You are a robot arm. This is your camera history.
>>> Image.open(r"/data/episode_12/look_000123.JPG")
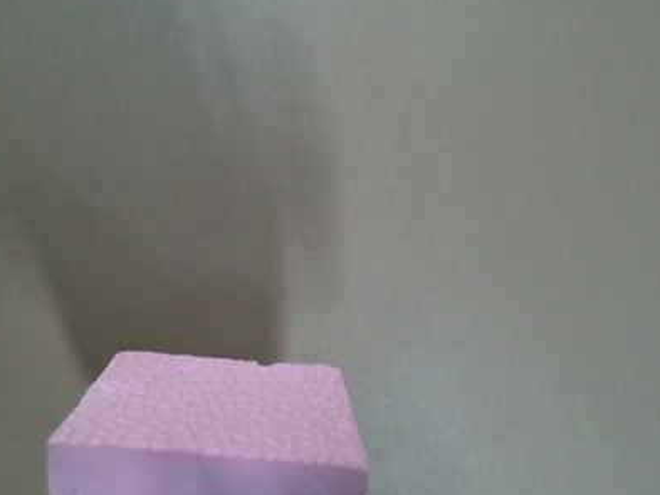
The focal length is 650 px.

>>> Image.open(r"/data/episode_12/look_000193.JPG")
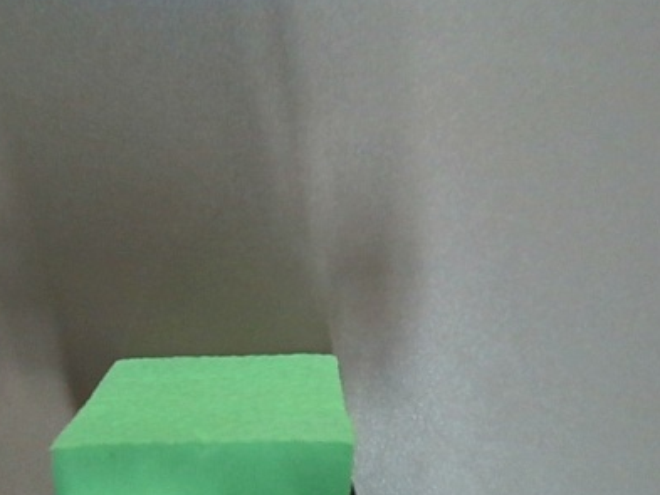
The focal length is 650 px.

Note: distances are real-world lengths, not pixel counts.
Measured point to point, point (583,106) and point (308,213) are 7 centimeters apart.
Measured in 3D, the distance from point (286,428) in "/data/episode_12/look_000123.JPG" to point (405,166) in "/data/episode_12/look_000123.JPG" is 11 centimeters.
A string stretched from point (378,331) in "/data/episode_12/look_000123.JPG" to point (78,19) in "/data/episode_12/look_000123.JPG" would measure 14 centimeters.
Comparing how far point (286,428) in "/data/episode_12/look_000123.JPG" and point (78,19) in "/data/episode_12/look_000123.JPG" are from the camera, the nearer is point (286,428) in "/data/episode_12/look_000123.JPG".
